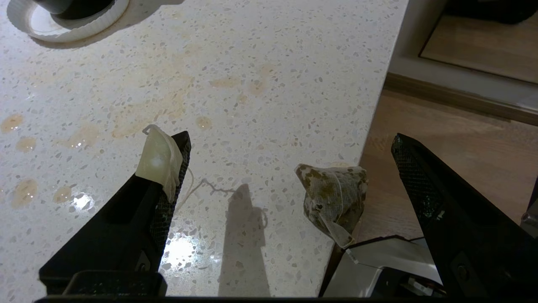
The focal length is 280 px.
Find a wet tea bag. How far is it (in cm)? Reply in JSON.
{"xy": [335, 185], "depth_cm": 13.4}
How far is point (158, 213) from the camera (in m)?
0.09
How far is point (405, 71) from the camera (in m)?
1.13
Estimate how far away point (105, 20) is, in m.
0.23
